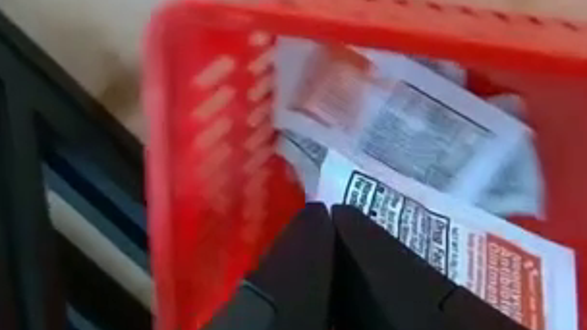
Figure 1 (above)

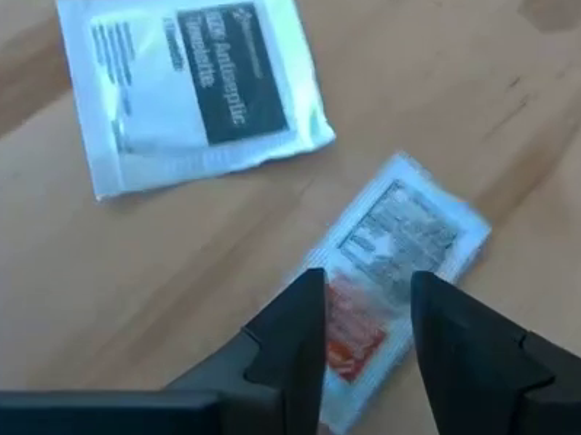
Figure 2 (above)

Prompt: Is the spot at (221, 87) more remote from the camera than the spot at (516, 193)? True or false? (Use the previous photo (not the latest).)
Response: false

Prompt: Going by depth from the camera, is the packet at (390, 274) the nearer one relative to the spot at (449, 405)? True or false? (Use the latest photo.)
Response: false

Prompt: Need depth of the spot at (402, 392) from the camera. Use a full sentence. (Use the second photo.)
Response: The spot at (402, 392) lies at roughly 11.5 centimetres from the camera.

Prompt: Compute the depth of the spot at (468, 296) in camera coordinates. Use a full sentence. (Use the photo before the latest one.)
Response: The spot at (468, 296) has a depth from the camera of 7.4 centimetres.

